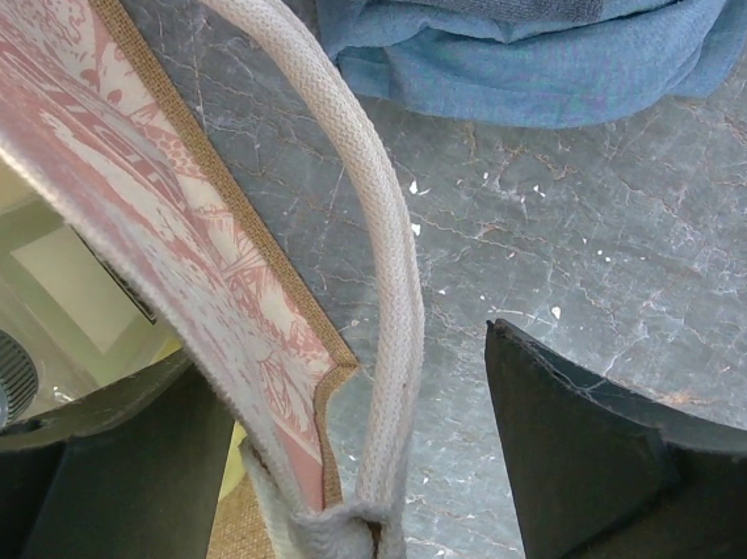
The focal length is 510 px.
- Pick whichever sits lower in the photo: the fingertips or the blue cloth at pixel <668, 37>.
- The fingertips
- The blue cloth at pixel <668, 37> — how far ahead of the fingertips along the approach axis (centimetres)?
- 14.5 cm
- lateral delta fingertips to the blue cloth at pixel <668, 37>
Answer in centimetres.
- Right by 13.6 cm
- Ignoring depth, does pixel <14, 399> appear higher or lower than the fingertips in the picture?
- Lower
